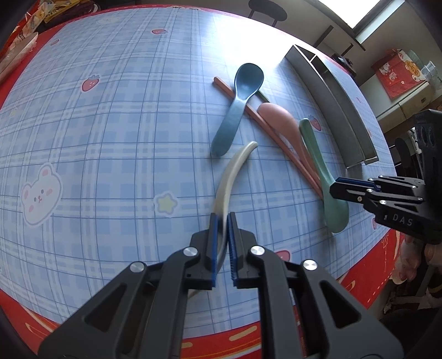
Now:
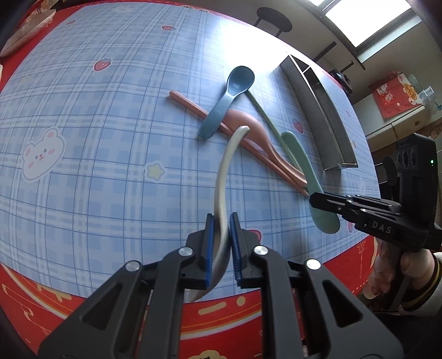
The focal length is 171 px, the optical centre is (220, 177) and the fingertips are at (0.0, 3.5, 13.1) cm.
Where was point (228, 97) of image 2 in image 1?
[239, 103]
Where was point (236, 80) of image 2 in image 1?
[244, 80]
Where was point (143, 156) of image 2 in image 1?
[150, 187]
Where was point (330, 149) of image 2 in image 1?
[351, 145]
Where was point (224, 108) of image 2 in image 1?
[236, 117]
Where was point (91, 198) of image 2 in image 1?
[99, 242]
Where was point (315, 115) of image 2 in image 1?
[331, 109]
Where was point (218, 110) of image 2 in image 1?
[230, 120]
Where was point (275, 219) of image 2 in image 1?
[303, 234]
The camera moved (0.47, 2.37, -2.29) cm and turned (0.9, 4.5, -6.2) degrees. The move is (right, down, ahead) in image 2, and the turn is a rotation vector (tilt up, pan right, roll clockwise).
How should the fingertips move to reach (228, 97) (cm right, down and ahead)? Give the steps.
In image 1: (239, 103)
Lens distortion: too large to triangulate
Depth: about 18.7 cm
Right of the camera: about 0.8 cm
Down from the camera: about -9.5 cm
From the fingertips = (right, down, depth) - fingertips = (0.8, -9.5, 18.7) - (0.0, 3.5, 13.1) = (0.8, -13.0, 5.6) cm
If I closed now, would that point be between the fingertips? no
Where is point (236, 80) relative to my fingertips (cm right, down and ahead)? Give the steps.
In image 1: (244, 80)
Lens distortion: too large to triangulate
Depth: about 21.3 cm
Right of the camera: about 2.2 cm
Down from the camera: about -13.8 cm
From the fingertips = (right, down, depth) - fingertips = (2.2, -13.8, 21.3) - (0.0, 3.5, 13.1) = (2.2, -17.3, 8.2) cm
If I closed now, would that point be between the fingertips? no
